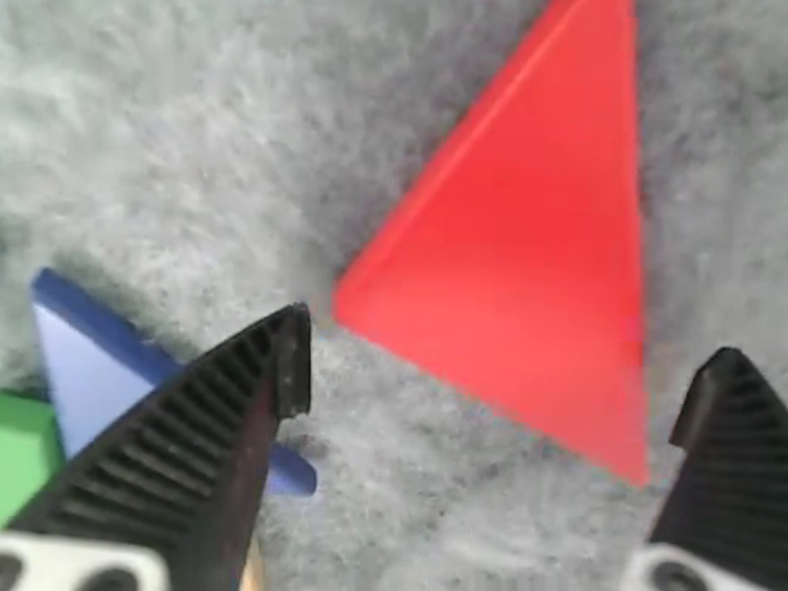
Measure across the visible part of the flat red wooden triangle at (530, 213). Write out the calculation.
Physical size: about 3.8 cm
Endpoints: (389, 217), (639, 210)
Size in pixels = sqrt((639 - 389)^2 + (217 - 210)^2) = 250 px
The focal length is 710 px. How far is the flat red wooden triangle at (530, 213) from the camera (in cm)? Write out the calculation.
Depth = focal length * physical size / size in pixels = 710 * 3.8 / 250 = 10.8 cm
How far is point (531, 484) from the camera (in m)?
0.144
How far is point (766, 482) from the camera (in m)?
0.086
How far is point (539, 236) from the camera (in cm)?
11.0
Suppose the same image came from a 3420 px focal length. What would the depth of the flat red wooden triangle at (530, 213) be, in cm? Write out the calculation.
Depth = focal length * physical size / size in pixels = 3420 * 3.8 / 250 = 52.0 cm
